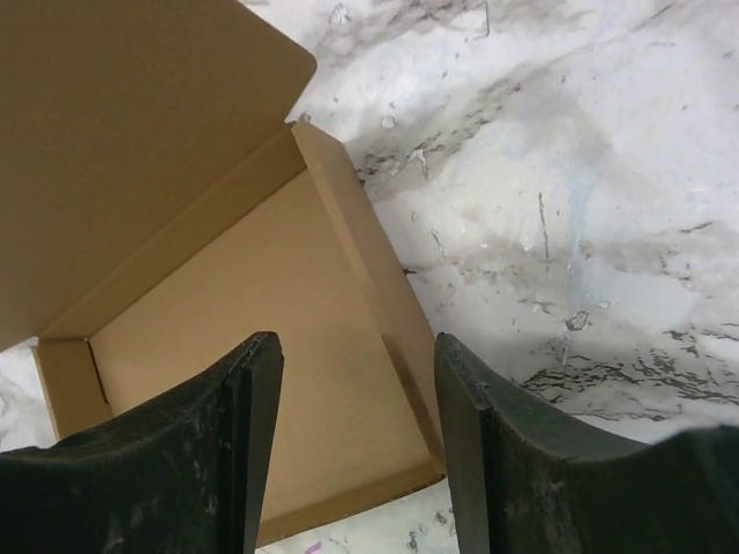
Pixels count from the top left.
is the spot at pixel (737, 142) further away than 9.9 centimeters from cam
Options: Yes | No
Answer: Yes
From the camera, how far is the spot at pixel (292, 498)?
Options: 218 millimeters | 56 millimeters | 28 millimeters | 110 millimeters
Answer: 218 millimeters
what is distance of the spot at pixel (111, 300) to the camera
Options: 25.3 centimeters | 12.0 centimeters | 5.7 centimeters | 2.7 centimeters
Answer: 25.3 centimeters
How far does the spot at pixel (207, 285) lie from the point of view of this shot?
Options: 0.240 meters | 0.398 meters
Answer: 0.240 meters
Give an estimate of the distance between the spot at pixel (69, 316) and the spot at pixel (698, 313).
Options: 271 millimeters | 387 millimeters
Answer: 271 millimeters
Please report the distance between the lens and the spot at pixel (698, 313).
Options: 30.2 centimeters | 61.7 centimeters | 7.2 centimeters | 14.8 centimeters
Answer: 14.8 centimeters
